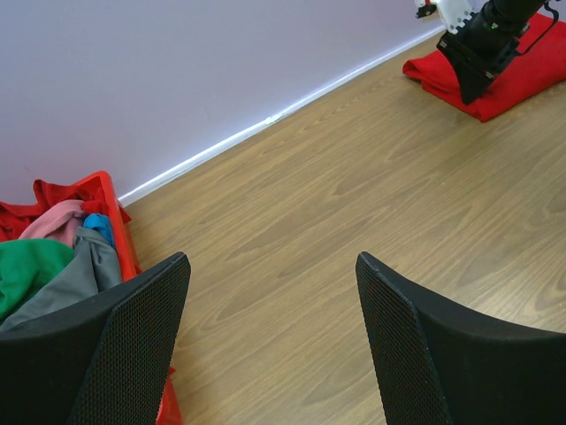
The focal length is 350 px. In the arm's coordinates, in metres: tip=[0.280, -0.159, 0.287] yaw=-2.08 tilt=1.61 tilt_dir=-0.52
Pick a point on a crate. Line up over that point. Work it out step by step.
Crate: at (126, 266)
Spot straight below the gripper: (342, 413)
Gap right in the picture ≈ -0.241 m
Gap up in the picture ≈ 0.156 m
Picture right, in the arm's axes = (cos(yaw), sin(yaw)) = (cos(-2.08), sin(-2.08)) = (-0.487, -0.873)
Picture up, in the arm's axes = (-sin(yaw), cos(yaw)) = (0.873, -0.487)
Move = gap right × picture right + gap up × picture up = -0.241 × (-0.487, -0.873) + 0.156 × (0.873, -0.487) = (0.254, 0.134) m
Goal = tip + move = (0.280, -0.159) + (0.254, 0.134) = (0.534, -0.025) m
Length of the move = √(0.254² + 0.134²) = 0.287 m
Lined up to begin with (within 0.02 m)? 0.287 ≥ 0.02, so no
